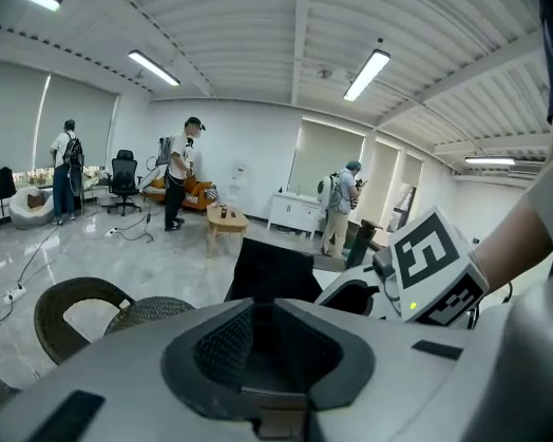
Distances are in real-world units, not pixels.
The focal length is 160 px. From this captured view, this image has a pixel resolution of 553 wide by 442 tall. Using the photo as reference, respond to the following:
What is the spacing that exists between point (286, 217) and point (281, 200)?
1.237 feet

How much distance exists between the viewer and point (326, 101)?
2.97 m

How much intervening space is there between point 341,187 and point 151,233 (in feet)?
9.24

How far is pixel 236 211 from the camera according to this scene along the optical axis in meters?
2.30

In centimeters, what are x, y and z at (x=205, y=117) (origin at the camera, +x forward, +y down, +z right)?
(324.7, -252.5, -168.7)

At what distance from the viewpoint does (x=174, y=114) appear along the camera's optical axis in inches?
124.91

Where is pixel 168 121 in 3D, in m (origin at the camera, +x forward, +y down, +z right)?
(3.200, -2.594, -2.745)

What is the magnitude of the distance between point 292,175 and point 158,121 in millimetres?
3824

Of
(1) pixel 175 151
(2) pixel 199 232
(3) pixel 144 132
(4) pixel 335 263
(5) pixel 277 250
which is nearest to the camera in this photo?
(5) pixel 277 250

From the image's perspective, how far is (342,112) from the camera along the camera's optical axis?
3089mm

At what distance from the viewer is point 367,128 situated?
3.34m

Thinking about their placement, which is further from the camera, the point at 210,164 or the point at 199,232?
the point at 210,164

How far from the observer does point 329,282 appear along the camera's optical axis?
1.554 ft

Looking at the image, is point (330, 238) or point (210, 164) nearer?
point (330, 238)

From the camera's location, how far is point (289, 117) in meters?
3.30

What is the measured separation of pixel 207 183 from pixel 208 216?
1986 millimetres

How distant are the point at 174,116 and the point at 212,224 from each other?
361.8 centimetres

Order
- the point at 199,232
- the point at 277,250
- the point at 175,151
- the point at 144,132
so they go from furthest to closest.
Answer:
the point at 144,132, the point at 199,232, the point at 175,151, the point at 277,250

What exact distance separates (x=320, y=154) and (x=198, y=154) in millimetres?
2900

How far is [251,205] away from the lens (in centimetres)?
371.0

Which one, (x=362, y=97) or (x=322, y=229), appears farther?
(x=322, y=229)

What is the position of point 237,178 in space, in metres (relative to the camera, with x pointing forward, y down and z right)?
(3.455, -0.957, -0.861)

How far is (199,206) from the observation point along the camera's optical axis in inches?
124.50
